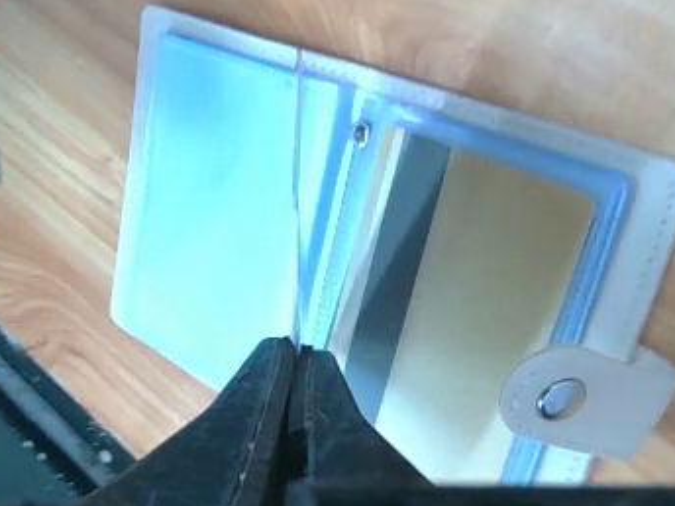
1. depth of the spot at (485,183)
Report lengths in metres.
0.194 metres
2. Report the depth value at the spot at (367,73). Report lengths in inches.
8.3 inches
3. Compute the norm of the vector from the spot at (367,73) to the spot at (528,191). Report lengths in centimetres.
5.1 centimetres
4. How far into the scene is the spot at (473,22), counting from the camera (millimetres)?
196 millimetres
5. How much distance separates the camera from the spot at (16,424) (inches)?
13.0 inches
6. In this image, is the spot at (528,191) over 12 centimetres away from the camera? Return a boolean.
true
